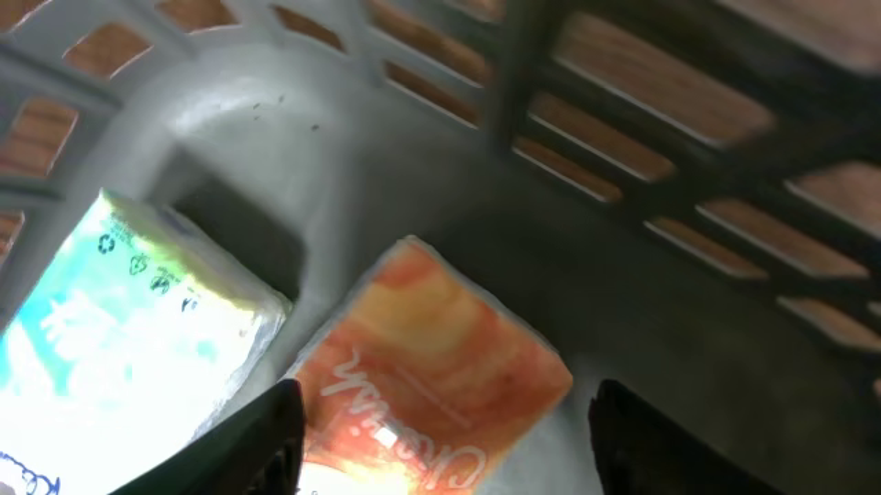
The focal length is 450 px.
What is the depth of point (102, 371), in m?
0.103
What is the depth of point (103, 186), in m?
0.125
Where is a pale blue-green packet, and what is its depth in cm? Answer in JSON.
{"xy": [131, 323], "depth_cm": 10.3}
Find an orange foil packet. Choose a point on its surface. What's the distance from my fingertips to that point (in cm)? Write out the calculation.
Where the fingertips would meet: at (439, 406), depth ≈ 9.5 cm
Orange foil packet: at (441, 365), depth ≈ 9.8 cm
Ahead = object depth - fingertip depth = 9.8 - 9.5 = 0.3 cm
Right of the fingertips ≈ 0.0 cm
Down from the fingertips ≈ -0.8 cm
Straight-line distance = √(ahead² + right² + down²) = √(0.3² + 0.0² + (-0.8)²) = 0.9 cm
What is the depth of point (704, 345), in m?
0.118
